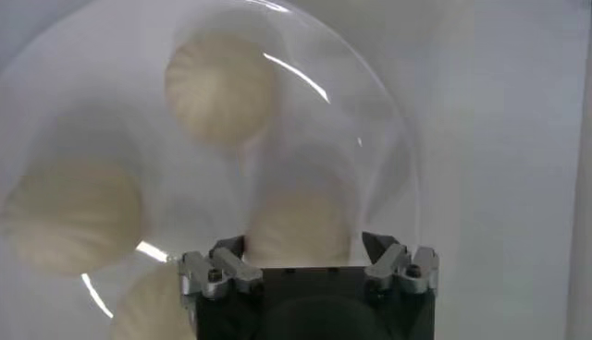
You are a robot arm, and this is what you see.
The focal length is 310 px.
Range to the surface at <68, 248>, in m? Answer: 0.19
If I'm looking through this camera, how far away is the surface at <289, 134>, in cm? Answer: 24
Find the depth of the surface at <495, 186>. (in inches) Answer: 10
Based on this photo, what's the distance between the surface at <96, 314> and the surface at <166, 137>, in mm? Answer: 142
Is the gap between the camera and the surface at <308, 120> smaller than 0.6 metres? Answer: yes
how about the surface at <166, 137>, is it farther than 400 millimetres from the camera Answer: no
